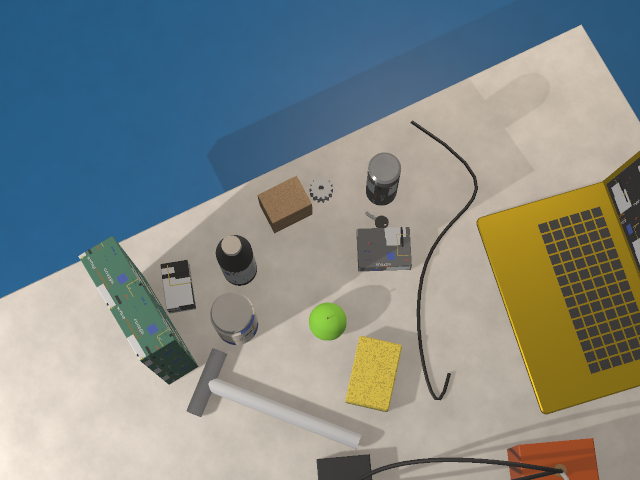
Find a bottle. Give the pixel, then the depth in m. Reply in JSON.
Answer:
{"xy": [236, 260], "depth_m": 1.726}

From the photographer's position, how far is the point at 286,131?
9.357ft

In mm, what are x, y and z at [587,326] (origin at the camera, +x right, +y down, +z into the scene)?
(441, 143, 1823)

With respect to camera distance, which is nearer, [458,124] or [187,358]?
[187,358]

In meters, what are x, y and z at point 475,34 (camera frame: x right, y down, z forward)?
(0.410, -0.541, 2.912)

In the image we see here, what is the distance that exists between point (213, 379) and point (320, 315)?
0.20 metres

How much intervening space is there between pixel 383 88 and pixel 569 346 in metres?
1.23

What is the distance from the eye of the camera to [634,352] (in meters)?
1.81

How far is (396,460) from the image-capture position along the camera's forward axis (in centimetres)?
178.5

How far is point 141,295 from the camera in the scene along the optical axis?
1.57 metres

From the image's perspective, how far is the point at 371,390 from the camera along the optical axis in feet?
5.86

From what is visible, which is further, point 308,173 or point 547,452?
point 308,173

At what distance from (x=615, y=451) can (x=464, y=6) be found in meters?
1.50

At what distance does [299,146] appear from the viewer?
9.323 feet

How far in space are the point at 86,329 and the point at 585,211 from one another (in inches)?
33.93

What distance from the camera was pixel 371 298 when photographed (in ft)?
6.07

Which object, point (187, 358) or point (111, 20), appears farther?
point (111, 20)

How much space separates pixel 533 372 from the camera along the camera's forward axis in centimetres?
180.6
